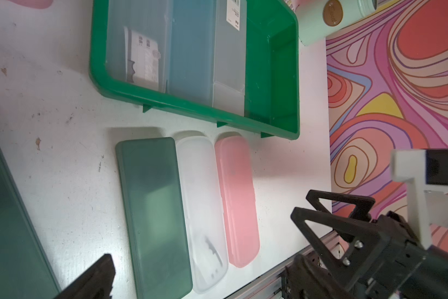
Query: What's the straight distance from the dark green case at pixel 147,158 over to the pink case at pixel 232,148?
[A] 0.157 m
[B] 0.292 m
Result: A
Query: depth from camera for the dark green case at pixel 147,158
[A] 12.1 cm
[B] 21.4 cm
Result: B
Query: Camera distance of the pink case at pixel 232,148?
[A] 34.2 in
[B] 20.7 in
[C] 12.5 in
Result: C
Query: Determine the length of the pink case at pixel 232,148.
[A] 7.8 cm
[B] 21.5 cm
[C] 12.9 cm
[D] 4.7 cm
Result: B
